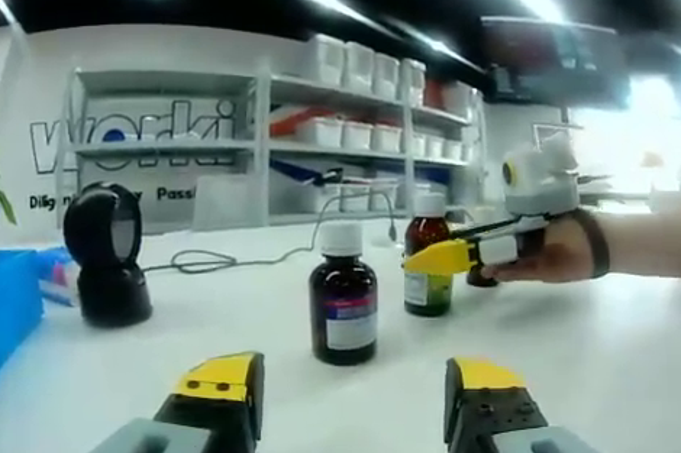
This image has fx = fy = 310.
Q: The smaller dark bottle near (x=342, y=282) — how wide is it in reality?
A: 47 millimetres
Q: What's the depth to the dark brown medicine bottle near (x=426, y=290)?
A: 292 millimetres
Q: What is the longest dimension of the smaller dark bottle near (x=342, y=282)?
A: 107 millimetres
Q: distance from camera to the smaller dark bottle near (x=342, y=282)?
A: 214 millimetres
